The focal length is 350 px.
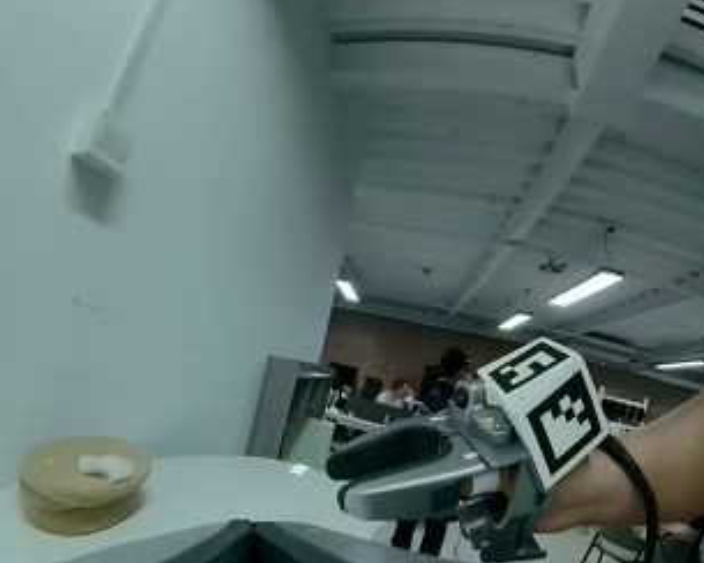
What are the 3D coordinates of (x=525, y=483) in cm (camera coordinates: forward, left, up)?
(21.3, -12.5, -12.7)

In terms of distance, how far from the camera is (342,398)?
444.4cm

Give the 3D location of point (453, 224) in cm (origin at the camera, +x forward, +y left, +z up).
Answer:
(353.7, -97.8, 54.9)

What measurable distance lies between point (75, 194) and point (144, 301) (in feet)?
0.892

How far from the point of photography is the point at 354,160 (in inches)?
97.74

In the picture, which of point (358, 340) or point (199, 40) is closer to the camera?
point (199, 40)

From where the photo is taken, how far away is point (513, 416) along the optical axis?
228mm

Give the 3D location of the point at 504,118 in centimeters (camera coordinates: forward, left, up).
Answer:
(210.4, -92.6, 96.8)

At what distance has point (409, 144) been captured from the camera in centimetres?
254.1

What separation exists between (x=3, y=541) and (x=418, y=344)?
201.82 inches

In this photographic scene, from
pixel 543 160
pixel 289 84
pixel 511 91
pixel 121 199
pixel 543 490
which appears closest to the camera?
pixel 543 490

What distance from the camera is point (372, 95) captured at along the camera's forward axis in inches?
84.04

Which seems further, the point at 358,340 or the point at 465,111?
the point at 358,340

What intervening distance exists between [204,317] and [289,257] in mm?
651

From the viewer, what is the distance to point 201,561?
60 mm

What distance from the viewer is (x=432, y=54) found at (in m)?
1.663

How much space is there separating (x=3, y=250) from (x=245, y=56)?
0.868 m

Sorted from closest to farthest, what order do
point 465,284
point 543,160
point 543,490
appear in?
point 543,490, point 543,160, point 465,284

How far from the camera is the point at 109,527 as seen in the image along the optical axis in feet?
1.119

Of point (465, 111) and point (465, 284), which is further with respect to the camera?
point (465, 284)

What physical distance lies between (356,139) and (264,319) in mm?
1684

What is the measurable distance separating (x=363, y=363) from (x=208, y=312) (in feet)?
14.280

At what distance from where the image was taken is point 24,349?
0.368 m
